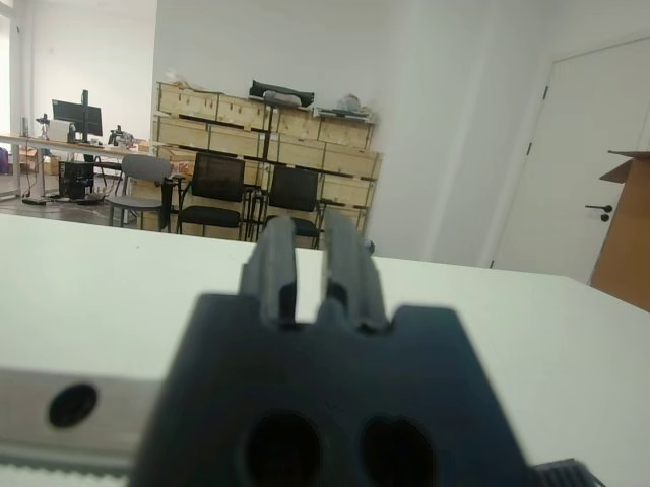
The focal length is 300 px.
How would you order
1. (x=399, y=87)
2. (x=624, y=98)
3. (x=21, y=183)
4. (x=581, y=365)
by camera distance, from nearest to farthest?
1. (x=581, y=365)
2. (x=624, y=98)
3. (x=399, y=87)
4. (x=21, y=183)

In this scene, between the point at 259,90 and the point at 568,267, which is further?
the point at 259,90

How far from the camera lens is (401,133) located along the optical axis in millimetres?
2710

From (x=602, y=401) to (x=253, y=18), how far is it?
11.619 ft

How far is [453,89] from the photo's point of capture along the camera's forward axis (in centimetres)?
264.4

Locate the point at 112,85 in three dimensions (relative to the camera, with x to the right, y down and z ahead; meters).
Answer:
(-2.357, -1.932, 3.600)

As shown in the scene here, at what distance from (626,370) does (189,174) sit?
2.92m

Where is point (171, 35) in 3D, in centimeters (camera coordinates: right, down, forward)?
(-128.1, -198.4, 280.4)

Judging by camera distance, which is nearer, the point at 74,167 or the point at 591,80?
the point at 591,80

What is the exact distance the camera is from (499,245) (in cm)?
284.8

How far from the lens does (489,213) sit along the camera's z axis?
9.432 ft

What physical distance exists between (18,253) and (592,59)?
3296mm

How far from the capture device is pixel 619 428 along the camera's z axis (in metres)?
0.27

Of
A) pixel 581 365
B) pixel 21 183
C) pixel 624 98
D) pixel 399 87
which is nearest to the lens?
pixel 581 365

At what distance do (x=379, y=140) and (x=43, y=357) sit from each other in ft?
9.94

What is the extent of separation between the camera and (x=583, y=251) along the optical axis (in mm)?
2035

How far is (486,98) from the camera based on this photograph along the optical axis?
265.9 cm

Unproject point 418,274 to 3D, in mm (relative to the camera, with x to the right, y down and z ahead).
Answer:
(240, 63, 642)

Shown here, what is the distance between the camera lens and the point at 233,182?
2703 mm

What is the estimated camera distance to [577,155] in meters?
2.16

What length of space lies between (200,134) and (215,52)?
2.734 ft

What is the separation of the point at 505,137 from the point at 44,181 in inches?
199.52

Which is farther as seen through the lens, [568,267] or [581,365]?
[568,267]
